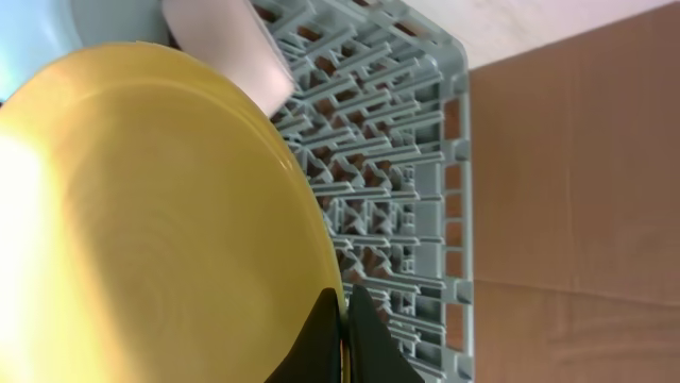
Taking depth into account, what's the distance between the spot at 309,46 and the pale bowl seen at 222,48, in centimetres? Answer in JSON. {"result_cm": 19.2}
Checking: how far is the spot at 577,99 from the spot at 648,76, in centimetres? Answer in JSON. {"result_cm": 8.2}
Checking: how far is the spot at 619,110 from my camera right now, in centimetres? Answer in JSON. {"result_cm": 48.4}
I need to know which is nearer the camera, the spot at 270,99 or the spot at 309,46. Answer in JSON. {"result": "spot at 270,99"}
